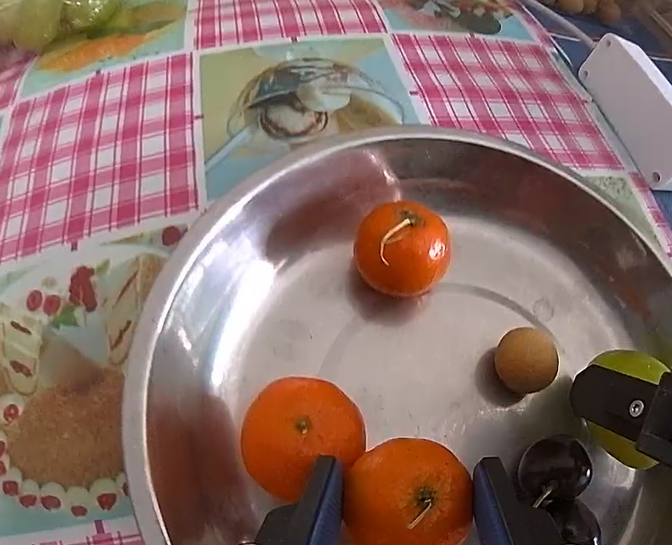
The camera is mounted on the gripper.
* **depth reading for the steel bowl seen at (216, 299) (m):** 0.164
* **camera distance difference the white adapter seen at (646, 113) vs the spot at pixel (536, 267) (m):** 0.039
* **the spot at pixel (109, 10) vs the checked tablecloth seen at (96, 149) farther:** spot at pixel (109, 10)
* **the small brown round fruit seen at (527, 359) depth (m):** 0.159
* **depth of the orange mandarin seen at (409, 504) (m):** 0.098
